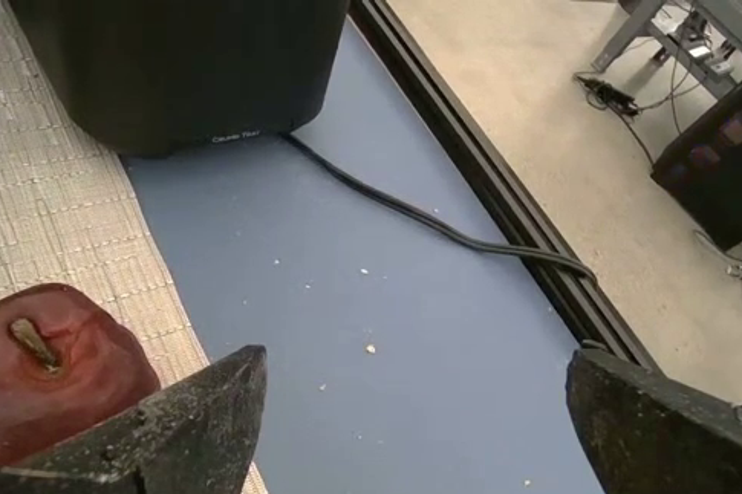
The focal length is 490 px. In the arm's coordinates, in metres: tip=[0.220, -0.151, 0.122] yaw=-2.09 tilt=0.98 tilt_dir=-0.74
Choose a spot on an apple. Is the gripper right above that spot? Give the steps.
Apple: at (34, 372)
Spot straight below the gripper: (292, 479)
Error right in the image ≈ -0.092 m
Error up in the image ≈ 0.012 m
Image right, in the arm's axes = (cos(yaw), sin(yaw)) = (cos(-2.09), sin(-2.09)) = (-0.496, -0.868)
Image up, in the arm's axes = (-sin(yaw), cos(yaw)) = (0.868, -0.496)
Move = error right · image right + error up · image up = -0.092 · (-0.496, -0.868) + 0.012 · (0.868, -0.496) = (0.056, 0.074) m
Goal = tip + move = (0.220, -0.151) + (0.056, 0.074) = (0.276, -0.077) m
Length of the move = √(0.056² + 0.074²) = 0.093 m
Lined up (within 0.02 m)? 0.093 ≥ 0.02, so no
